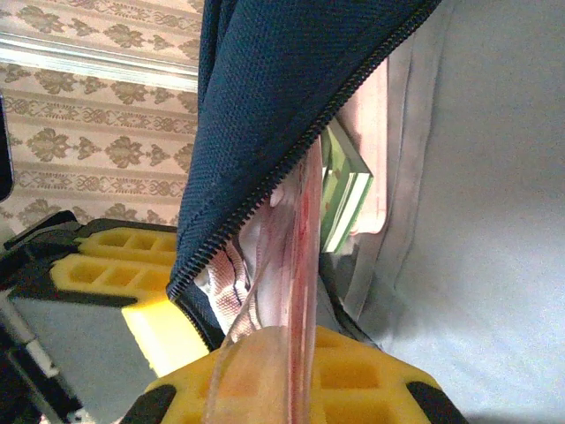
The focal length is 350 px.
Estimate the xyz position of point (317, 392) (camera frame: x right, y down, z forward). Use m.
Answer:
(0.006, 0.032, 0.060)

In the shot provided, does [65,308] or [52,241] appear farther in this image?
[52,241]

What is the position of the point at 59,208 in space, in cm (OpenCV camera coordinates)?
(-43.3, -0.5, 65.6)

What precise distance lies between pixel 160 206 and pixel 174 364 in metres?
0.655

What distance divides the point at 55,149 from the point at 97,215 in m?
0.153

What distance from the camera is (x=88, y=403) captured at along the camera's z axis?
0.375 feet

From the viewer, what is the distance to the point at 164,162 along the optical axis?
73.4cm

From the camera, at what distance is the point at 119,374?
108mm

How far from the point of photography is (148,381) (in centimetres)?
10.8

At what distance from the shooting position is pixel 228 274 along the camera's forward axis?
4.22 inches

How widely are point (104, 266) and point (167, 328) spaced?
0.033m

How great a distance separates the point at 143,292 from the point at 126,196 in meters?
0.660

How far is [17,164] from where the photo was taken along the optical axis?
2.109 feet

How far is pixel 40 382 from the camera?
0.117 m

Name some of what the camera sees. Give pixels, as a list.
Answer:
- green-edged book [346,197]
- flat clear-and-red sleeve [300,239]

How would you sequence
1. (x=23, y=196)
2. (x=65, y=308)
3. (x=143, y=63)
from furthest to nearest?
(x=143, y=63) > (x=23, y=196) > (x=65, y=308)

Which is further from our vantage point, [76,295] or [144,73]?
[144,73]

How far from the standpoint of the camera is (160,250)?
13.1 cm
